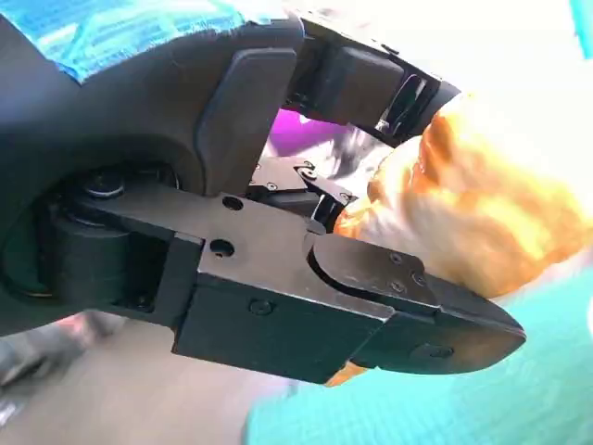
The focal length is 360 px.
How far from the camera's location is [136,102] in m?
0.056

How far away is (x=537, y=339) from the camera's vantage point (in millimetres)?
343

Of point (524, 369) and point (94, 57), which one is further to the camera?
point (524, 369)

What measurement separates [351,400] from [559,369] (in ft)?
0.599

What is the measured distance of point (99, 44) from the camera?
2.00 inches

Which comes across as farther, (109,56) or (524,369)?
(524,369)

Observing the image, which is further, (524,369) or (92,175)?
(524,369)

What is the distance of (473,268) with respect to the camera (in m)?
0.093

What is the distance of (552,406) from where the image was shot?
0.272 m

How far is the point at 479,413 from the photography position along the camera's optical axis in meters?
0.289

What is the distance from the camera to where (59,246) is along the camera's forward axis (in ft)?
0.186

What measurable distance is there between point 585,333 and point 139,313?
403 millimetres

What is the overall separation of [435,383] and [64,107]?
369 millimetres

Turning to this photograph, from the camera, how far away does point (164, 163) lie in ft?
0.221

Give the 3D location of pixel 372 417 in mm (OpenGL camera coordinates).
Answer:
(70, -175, -328)

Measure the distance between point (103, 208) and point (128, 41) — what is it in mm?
25

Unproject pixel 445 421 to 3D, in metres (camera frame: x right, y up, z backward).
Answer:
(0.123, -0.161, -0.294)

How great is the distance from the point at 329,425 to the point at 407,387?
0.082 metres

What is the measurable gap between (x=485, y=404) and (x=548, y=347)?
0.091 metres

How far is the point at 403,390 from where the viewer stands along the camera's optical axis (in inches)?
13.56

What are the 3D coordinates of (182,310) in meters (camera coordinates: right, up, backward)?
(-0.021, -0.016, -0.068)
